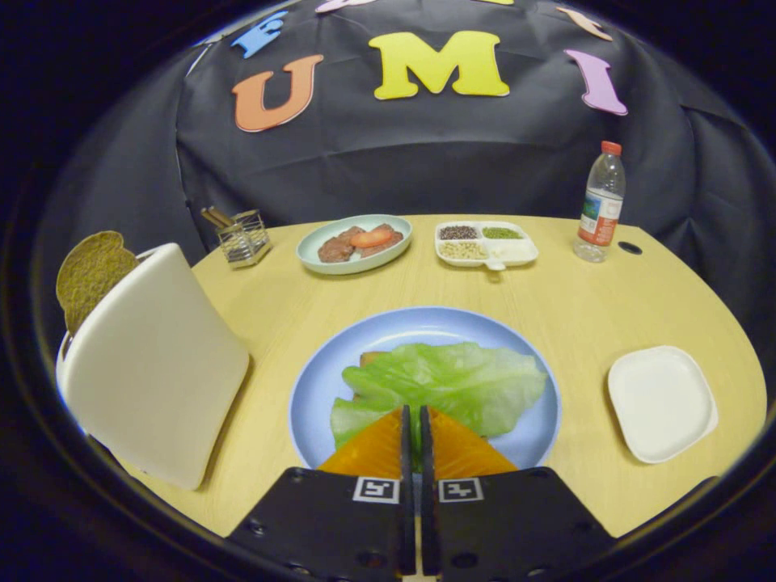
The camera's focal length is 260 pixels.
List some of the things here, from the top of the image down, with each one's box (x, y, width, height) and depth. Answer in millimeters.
1. clear plastic bottle: [573, 141, 53, 122]; 292 mm
2. metal wire basket: [217, 209, 55, 59]; 392 mm
3. white divided tray: [434, 221, 104, 50]; 377 mm
4. cooked meat patty: [318, 226, 47, 37]; 422 mm
5. tomato slice: [350, 230, 42, 18]; 433 mm
6. blue plate: [289, 306, 271, 163]; 198 mm
7. green lettuce leaf: [331, 343, 216, 110]; 154 mm

